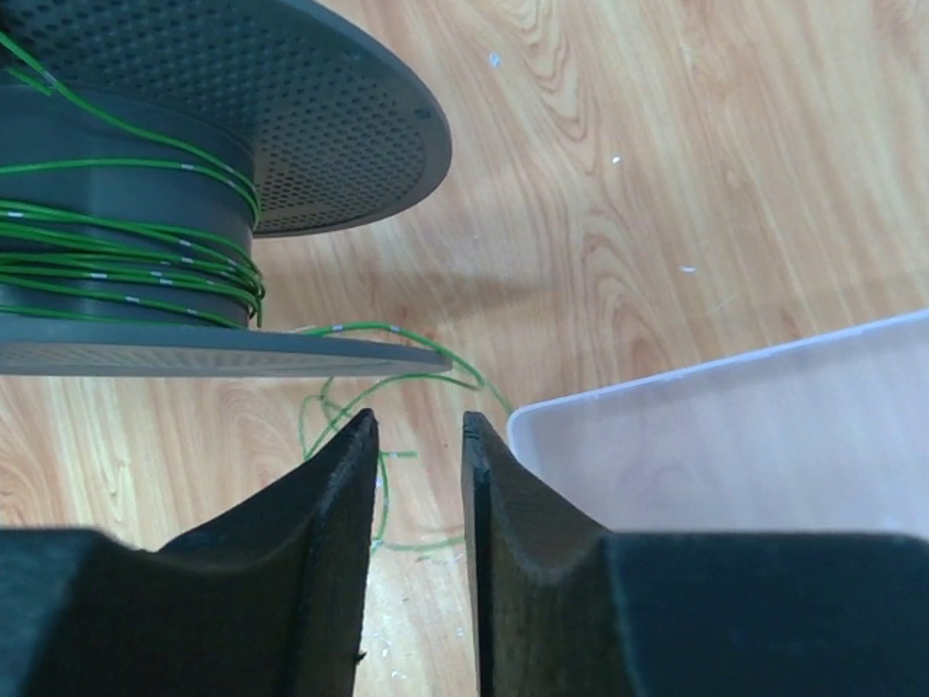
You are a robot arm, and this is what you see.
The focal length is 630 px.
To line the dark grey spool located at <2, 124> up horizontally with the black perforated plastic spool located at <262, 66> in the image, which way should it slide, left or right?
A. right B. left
A. right
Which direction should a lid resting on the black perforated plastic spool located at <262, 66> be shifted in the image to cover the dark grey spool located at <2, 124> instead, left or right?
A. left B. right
A. left
